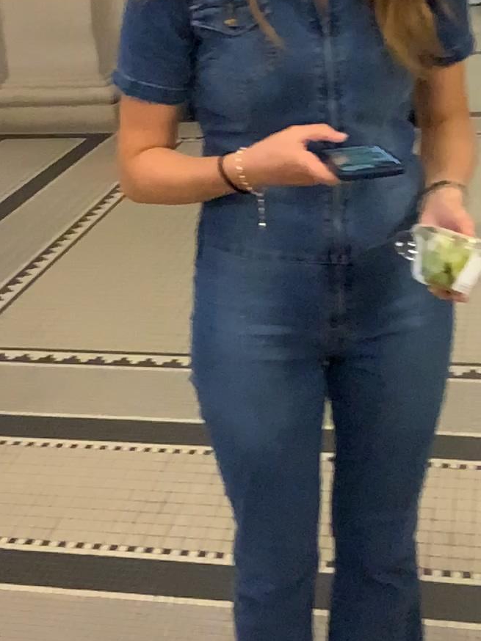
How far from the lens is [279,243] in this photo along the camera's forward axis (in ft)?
4.80

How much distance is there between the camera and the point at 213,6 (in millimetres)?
1393

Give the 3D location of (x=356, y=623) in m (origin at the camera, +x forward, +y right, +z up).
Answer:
(1.83, 0.18, -0.46)

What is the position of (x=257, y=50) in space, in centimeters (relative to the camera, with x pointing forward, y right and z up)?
(138, 2, 32)

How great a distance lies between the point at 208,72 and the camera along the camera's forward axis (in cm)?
143

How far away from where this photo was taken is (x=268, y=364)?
1.52 metres

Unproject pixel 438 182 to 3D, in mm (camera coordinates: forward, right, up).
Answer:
(1529, 260, 180)

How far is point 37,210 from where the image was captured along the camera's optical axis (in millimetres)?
4896

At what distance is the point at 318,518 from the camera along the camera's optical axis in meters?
1.79

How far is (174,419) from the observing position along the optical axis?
318 centimetres

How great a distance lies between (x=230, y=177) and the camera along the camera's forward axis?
4.62 feet

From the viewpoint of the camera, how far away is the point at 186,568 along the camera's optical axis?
250 cm
